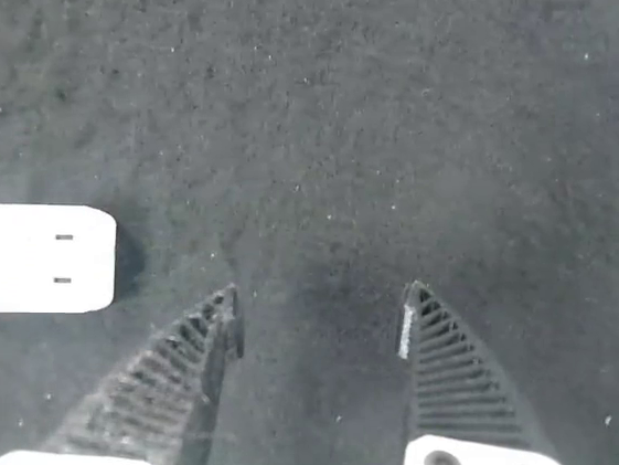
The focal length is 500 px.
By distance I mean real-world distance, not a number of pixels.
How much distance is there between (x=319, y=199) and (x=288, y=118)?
0.093 feet

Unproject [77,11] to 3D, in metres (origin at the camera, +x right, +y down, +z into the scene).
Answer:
(-0.077, -0.073, 0.165)

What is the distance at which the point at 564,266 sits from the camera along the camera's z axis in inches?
6.46

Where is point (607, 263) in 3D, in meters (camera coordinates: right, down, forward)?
(0.095, 0.010, 0.165)

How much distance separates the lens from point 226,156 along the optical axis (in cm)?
16.1

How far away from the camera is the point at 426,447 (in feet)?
0.256

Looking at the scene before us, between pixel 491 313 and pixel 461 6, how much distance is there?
4.02 inches

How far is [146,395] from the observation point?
3.56 inches

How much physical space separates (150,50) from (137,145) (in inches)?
1.27

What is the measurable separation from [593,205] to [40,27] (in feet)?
0.623

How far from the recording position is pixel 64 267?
0.139 meters

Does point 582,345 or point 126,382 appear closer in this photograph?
point 126,382

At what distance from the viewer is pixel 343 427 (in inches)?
6.08

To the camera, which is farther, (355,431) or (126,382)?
(355,431)

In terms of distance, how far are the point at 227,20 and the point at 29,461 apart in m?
0.141

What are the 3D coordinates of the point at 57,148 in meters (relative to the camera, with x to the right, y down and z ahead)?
(-0.081, -0.027, 0.159)

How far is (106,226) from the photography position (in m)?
0.147

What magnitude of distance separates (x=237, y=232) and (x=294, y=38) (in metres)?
0.067

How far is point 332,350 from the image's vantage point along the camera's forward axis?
6.16 inches

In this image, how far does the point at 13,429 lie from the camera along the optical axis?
0.149 metres
